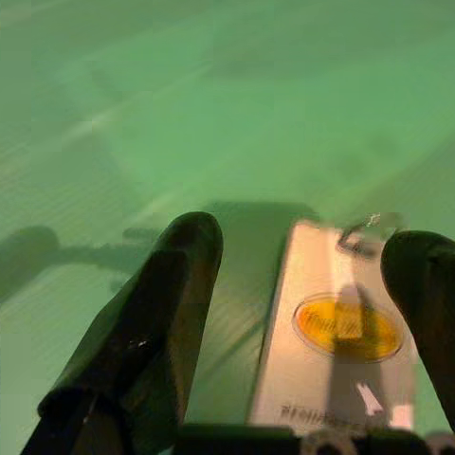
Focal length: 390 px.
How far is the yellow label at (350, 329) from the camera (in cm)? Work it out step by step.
Real size ≈ 3.2 cm
Edges: (294, 314), (400, 344)
Apparent size = √((400 - 294)² + (344 - 314)²) = 110 px
Distance = focal length × real size / apparent size = 390 × 3.2 / 110 = 11.3 cm
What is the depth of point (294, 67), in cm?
19.7
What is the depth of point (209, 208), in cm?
15.3
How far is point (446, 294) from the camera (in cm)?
7.3
